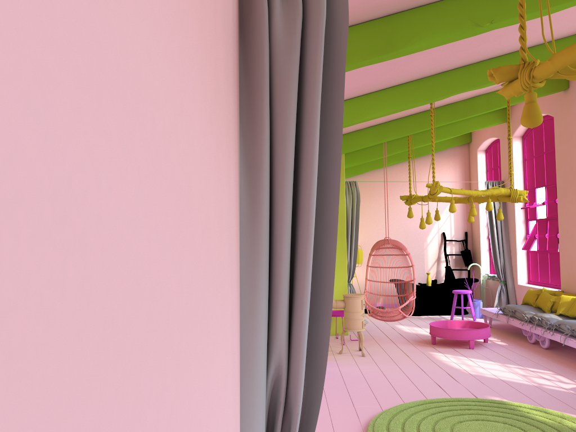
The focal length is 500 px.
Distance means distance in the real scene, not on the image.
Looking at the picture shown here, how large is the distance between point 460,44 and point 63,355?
5.03 meters

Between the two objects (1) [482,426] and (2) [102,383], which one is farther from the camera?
(1) [482,426]

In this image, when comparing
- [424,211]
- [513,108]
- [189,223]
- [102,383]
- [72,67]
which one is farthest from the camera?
[424,211]

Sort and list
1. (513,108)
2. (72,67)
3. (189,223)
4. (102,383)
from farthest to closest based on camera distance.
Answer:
(513,108)
(189,223)
(102,383)
(72,67)

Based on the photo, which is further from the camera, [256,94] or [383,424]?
[383,424]

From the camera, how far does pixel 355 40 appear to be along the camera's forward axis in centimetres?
352

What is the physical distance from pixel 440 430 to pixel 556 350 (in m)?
3.89

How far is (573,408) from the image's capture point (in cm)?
459

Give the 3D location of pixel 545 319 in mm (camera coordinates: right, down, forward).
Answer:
(3592, 1368, 6963)

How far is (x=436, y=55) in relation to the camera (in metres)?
4.85

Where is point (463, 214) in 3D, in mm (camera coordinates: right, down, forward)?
(4127, -169, 11748)

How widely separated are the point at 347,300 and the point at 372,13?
14.2ft

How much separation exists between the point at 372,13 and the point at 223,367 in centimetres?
293

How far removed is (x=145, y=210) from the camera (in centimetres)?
58

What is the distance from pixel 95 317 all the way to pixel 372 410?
465 centimetres

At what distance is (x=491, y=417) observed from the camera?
4249 mm

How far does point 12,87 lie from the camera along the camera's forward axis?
0.30 meters

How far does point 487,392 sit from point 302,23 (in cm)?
459

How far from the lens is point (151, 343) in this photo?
0.59m

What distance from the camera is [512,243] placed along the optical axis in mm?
9623

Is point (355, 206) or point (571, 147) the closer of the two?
point (571, 147)

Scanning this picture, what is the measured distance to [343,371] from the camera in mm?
6064

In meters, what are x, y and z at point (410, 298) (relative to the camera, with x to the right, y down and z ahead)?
(1.87, 1.18, 7.63)
